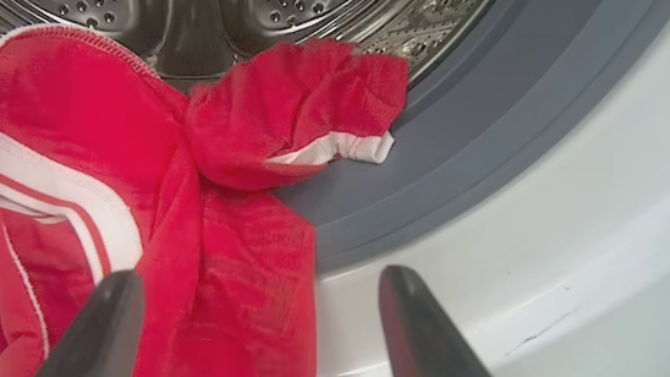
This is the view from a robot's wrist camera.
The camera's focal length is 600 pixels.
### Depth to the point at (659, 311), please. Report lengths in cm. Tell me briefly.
Looking through the camera, the point at (659, 311) is about 27.2 cm away.

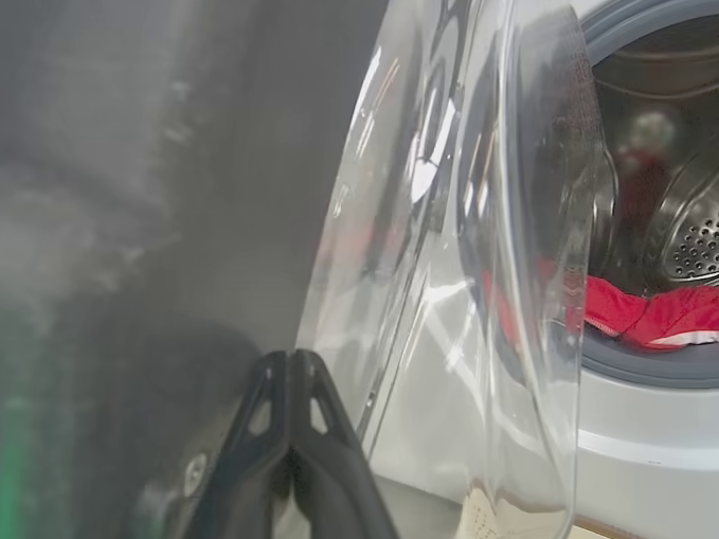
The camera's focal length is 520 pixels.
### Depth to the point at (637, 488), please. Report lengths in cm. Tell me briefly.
Looking through the camera, the point at (637, 488) is about 52.3 cm away.

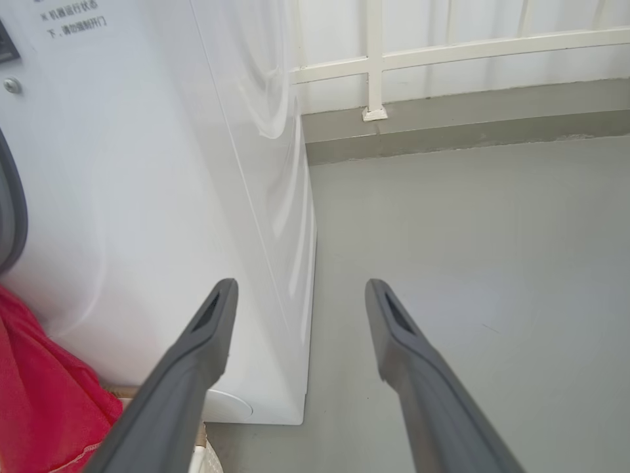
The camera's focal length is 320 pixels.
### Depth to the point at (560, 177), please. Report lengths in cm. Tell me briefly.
Looking through the camera, the point at (560, 177) is about 73.2 cm away.

